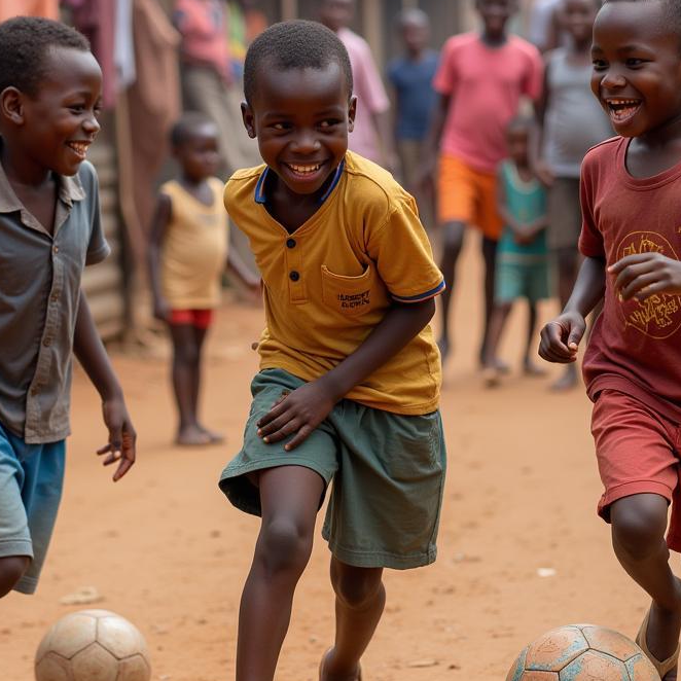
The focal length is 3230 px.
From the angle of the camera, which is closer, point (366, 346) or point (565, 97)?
point (366, 346)

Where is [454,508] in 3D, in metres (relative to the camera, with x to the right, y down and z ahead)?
(0.49, 0.73, 13.99)

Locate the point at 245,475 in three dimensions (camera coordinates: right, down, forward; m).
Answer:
(-0.22, 0.31, 7.37)

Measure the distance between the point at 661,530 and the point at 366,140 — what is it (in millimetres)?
19286

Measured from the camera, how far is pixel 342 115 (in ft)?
23.9

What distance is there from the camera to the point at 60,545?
13.2m

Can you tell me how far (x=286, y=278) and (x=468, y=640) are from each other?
291cm

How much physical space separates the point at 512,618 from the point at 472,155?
946 centimetres

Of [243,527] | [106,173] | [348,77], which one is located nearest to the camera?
[348,77]

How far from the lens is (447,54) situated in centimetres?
2010

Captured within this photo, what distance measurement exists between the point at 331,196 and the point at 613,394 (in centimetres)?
80

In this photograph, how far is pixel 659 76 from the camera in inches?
286

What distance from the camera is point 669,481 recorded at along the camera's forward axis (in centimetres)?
709

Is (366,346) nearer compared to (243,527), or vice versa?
(366,346)

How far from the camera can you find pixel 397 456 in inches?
296

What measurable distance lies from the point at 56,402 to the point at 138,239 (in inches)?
626

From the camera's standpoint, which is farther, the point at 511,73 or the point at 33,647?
the point at 511,73

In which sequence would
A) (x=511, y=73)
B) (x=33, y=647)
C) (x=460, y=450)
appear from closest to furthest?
(x=33, y=647), (x=460, y=450), (x=511, y=73)

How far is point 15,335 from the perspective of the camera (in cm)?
817

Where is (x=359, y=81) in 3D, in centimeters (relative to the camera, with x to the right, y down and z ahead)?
(15, -201, 2505)

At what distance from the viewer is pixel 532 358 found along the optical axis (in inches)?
868

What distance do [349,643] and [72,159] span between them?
1425 millimetres

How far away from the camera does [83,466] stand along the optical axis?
54.0 ft
